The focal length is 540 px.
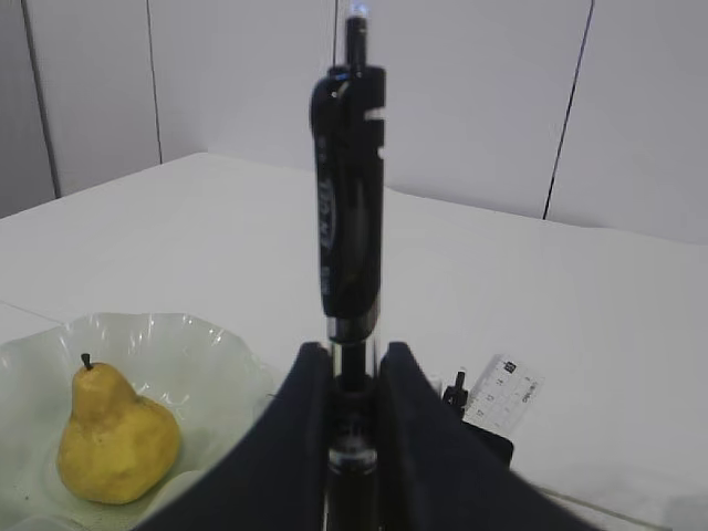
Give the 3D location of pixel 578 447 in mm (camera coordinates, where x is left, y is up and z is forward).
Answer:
(-175, -160, 431)

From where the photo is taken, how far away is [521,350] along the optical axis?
54.9 cm

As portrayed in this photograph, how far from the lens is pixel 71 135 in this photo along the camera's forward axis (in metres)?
1.32

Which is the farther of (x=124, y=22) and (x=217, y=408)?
(x=124, y=22)

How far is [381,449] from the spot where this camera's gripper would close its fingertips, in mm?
23

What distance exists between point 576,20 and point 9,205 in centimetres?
126.9

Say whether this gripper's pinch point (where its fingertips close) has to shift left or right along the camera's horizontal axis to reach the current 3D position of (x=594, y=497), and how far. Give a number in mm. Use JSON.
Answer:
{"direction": "right", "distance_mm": 170}

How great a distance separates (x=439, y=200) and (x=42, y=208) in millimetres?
629

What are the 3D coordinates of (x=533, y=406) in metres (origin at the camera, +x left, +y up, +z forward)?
(-0.153, -0.140, 0.471)

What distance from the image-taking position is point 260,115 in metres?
1.07

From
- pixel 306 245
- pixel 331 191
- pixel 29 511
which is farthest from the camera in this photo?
pixel 306 245

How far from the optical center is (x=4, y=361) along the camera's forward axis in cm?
40.4

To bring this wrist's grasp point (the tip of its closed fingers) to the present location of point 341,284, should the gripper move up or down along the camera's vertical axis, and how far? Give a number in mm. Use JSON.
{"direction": "up", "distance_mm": 18}

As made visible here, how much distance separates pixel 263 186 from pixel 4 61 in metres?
0.72

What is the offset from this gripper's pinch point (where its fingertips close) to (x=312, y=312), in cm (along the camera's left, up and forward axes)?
(4.7, -4.9, 47.1)

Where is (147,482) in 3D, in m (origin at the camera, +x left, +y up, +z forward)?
(0.131, -0.150, 0.345)

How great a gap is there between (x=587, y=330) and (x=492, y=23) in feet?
1.62

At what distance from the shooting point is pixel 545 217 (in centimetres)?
90.5

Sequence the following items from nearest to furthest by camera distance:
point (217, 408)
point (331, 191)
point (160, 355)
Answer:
point (331, 191) → point (217, 408) → point (160, 355)

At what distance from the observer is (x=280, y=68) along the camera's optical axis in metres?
1.01

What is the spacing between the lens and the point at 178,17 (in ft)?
3.50

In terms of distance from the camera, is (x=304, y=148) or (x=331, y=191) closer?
(x=331, y=191)

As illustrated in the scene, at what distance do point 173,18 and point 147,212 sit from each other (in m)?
0.47

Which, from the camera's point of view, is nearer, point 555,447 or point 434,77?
point 555,447

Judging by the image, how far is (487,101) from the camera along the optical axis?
0.87 m

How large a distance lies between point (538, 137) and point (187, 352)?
64.4cm

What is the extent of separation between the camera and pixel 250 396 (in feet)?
1.33
